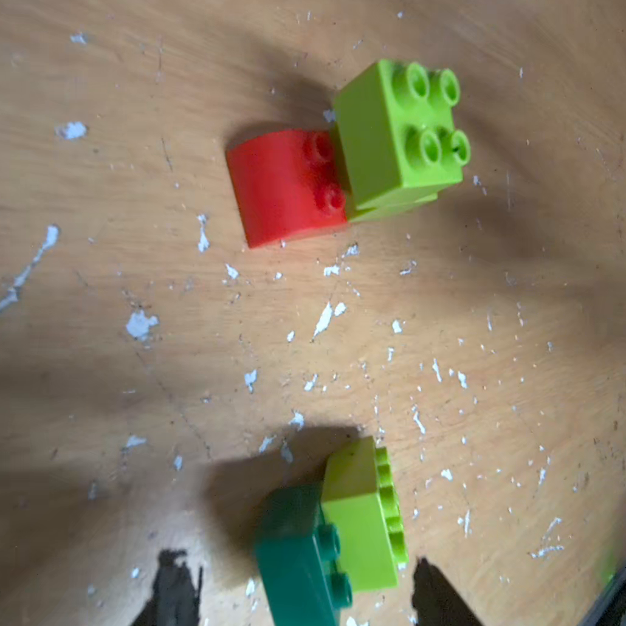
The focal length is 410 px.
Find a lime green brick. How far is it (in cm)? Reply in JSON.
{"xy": [406, 153], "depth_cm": 11.2}
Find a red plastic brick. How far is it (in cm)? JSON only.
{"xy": [288, 193], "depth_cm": 13.8}
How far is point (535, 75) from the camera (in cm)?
30.5
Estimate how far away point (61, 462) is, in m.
0.109
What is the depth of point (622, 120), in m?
0.442
